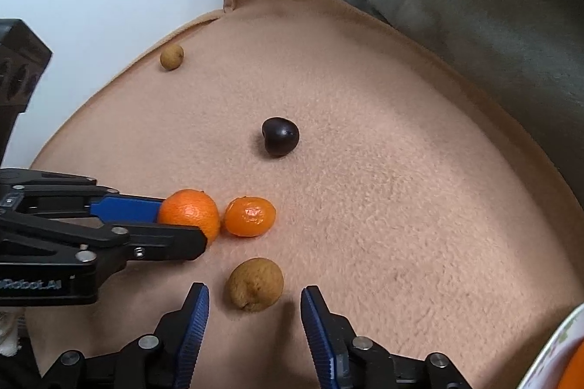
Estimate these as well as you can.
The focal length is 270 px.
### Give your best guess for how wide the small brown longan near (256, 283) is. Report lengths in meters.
roughly 0.028 meters

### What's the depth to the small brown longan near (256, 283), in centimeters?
roughly 12.7 centimeters

